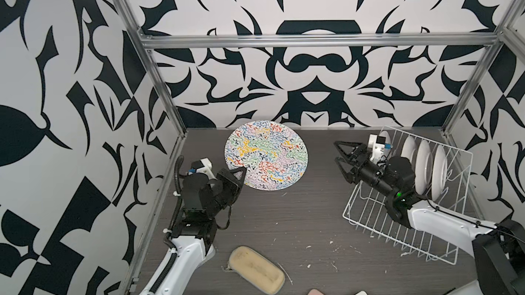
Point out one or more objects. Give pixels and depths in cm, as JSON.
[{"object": "beige glasses case", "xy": [257, 269], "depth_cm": 81.7}]
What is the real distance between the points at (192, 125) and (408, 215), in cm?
100.9
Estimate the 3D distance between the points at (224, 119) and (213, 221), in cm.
71.7
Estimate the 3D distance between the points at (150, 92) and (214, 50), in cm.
29.8
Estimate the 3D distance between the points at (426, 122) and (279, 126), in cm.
71.9
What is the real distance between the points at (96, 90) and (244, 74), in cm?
48.5
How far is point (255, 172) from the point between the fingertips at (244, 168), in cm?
3.3
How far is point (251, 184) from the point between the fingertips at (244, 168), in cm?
5.6
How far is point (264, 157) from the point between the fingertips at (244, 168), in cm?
7.2
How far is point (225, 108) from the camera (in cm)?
120.3
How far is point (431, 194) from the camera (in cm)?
92.1
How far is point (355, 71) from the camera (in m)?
1.074
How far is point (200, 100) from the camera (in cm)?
117.8
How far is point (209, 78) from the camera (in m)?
1.109
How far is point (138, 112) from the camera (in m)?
0.976
